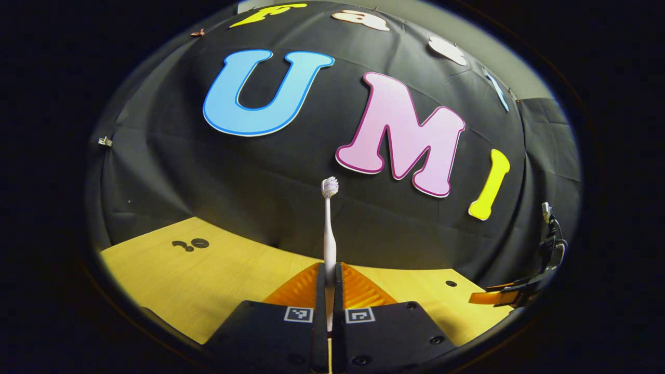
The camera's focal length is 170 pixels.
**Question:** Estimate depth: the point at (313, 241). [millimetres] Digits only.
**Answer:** 438

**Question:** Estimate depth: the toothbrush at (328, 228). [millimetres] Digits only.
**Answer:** 151

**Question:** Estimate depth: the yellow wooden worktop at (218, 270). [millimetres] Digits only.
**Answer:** 256

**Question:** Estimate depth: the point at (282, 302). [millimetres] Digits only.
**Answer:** 74

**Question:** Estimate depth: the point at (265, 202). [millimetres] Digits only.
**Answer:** 389

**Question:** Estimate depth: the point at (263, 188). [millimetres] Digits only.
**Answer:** 375

